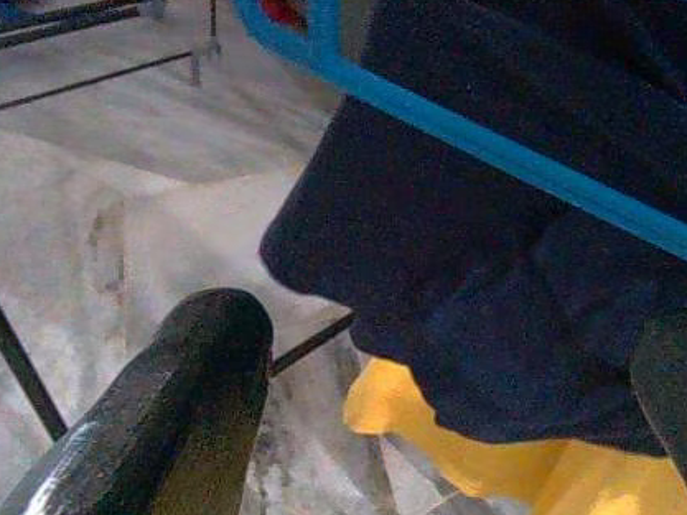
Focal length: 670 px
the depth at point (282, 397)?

0.83 meters

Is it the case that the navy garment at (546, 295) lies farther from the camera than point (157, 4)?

no

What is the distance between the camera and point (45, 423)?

0.64 meters

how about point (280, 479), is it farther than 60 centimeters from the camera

yes

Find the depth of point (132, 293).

0.89 meters

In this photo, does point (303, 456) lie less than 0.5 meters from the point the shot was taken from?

no

